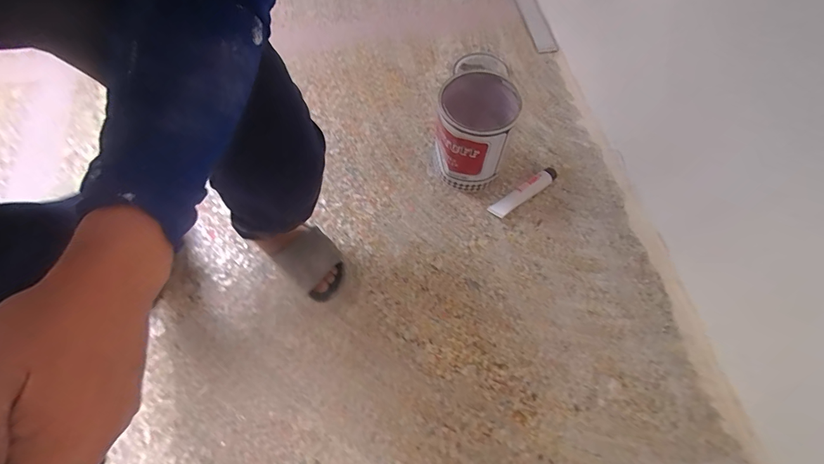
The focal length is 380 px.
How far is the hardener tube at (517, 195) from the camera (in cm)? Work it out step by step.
Opposite edges: (492, 214), (555, 170)
Actual size: about 16.9 cm
Size in the image = sqrt((555 - 492)^2 + (214 - 170)^2) = 77 px
Distance from the camera = focal length * actual size / size in the image = 380 * 16.9 / 77 = 83.4 cm
